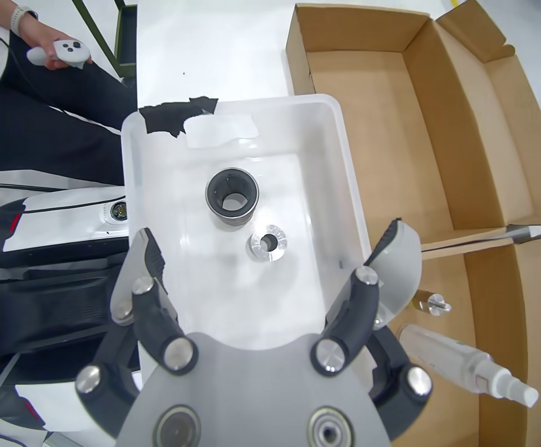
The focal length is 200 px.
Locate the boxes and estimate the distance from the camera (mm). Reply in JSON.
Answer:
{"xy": [367, 139], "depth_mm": 289}

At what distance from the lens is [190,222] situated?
25.7 centimetres

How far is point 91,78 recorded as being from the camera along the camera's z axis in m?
0.454

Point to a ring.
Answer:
(279, 246)

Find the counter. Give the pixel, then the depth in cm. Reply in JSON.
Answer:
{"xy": [212, 51], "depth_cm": 29.8}

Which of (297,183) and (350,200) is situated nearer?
(350,200)

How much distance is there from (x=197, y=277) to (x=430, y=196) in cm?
34.5

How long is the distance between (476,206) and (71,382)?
2.695ft

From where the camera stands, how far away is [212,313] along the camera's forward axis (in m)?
0.242

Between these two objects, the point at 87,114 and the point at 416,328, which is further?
the point at 87,114

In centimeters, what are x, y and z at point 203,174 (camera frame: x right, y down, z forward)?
(-8.0, -5.3, 26.6)

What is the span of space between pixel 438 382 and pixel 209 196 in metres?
0.385

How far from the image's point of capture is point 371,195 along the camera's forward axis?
27.7 cm

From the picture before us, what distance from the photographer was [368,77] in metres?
0.306

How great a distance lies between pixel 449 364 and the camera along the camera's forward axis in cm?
17.8

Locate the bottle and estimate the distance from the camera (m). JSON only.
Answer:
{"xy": [448, 351], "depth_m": 0.184}

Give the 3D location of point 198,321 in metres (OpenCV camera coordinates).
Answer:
(-0.079, 0.128, 0.239)

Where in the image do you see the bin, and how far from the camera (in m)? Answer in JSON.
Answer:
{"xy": [351, 178], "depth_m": 0.178}

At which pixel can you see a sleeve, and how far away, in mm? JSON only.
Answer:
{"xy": [232, 180], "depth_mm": 208}

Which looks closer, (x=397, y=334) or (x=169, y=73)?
(x=397, y=334)

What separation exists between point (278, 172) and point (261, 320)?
191mm

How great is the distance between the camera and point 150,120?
0.180 meters

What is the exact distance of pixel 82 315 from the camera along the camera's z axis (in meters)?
0.493
